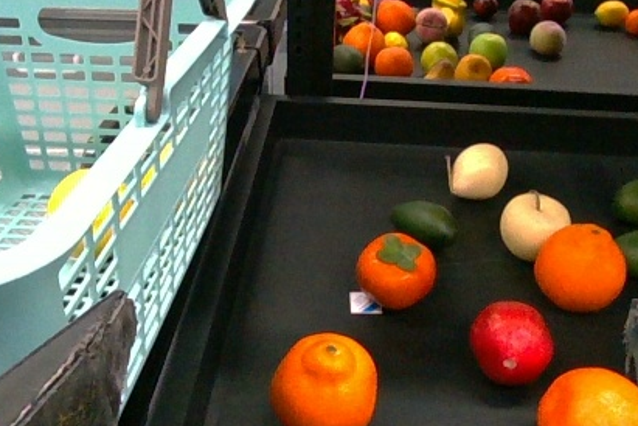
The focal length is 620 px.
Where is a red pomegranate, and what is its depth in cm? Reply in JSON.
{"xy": [511, 341], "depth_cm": 57.7}
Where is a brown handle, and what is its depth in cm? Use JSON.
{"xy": [154, 17], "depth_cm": 29.7}
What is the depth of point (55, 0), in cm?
52.6
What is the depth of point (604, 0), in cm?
173.3
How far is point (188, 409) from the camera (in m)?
0.502
